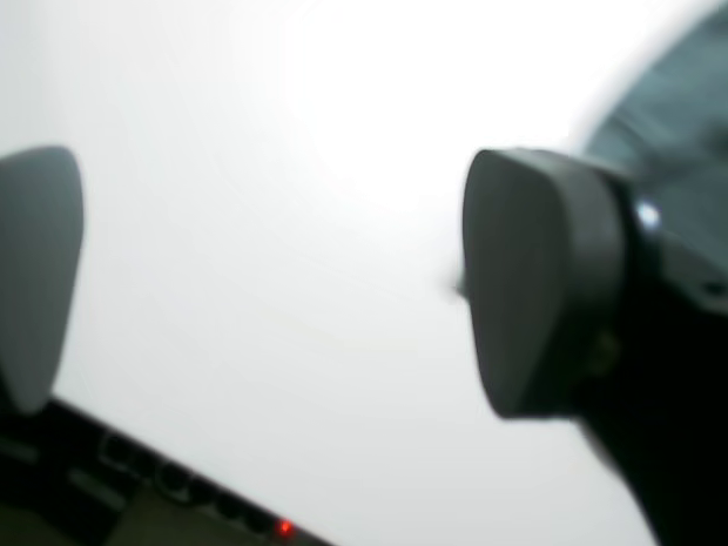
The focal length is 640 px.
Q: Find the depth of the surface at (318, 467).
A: That's 0.226 m.
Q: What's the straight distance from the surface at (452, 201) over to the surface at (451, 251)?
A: I'd say 0.019 m.
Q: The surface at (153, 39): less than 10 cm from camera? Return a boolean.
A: false
